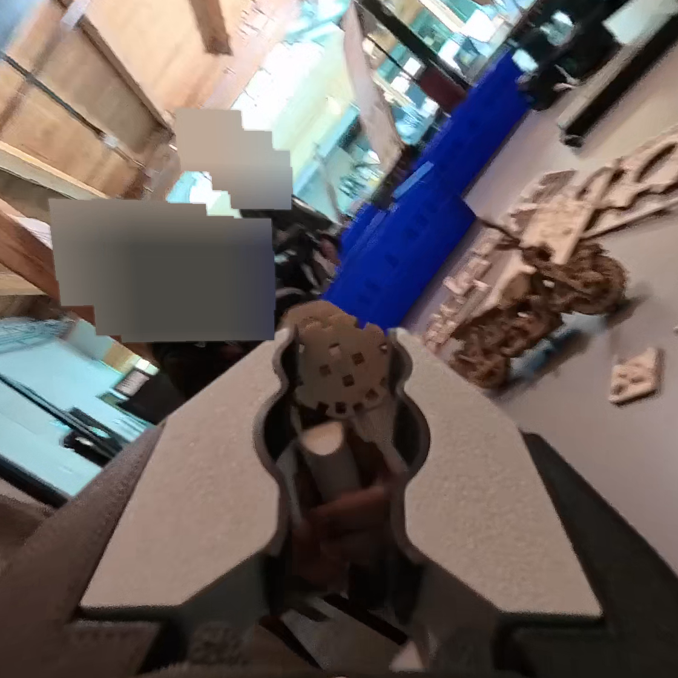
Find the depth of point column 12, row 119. 4067 mm
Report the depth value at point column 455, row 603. 65 mm
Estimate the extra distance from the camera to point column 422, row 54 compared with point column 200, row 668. 1641 mm
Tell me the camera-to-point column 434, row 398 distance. 101 mm
